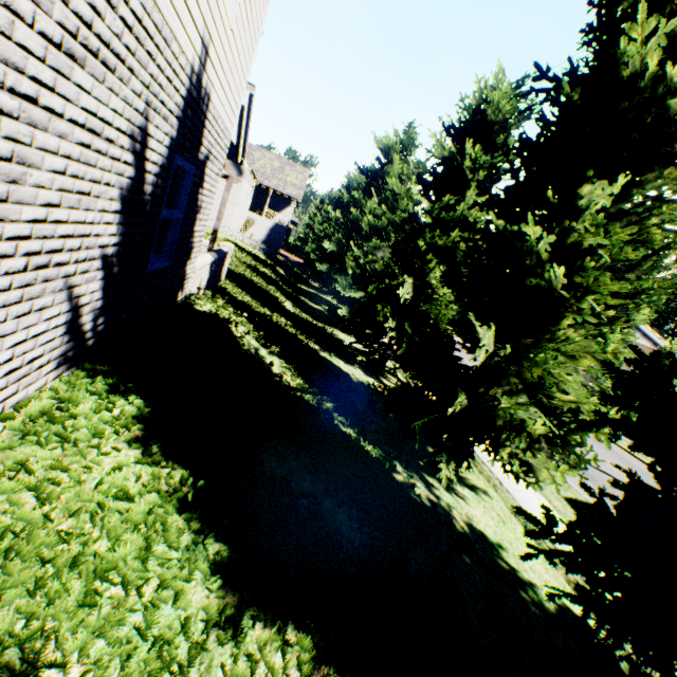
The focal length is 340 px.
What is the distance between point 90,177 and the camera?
8.97 ft

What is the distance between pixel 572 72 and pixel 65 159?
7610 millimetres

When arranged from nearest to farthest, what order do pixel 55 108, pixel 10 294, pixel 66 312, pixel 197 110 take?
pixel 55 108, pixel 10 294, pixel 66 312, pixel 197 110

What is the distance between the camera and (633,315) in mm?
24750

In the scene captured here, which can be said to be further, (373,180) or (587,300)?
(373,180)

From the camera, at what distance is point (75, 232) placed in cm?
278

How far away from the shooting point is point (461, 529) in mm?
5406

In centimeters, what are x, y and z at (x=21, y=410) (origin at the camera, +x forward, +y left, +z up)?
(277, 260, -59)

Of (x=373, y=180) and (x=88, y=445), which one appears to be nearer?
(x=88, y=445)

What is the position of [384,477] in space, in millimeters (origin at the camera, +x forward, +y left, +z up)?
(5328, -724, -2190)

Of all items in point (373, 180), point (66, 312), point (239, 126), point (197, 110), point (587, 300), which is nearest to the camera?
point (66, 312)

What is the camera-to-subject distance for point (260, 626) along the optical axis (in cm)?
234

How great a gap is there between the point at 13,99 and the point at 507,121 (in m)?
12.5

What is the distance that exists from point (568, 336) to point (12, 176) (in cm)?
692

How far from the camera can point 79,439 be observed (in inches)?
102

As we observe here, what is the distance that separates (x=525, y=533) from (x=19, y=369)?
15.6ft

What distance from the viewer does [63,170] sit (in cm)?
241

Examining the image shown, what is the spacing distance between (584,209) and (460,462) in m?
4.90

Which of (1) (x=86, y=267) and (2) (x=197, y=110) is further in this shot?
(2) (x=197, y=110)

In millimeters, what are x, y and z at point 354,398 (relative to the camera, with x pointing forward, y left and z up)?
(8695, -421, -1535)

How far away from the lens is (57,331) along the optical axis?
9.86 feet

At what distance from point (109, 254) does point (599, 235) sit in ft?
21.9

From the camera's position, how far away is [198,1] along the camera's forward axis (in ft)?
11.7
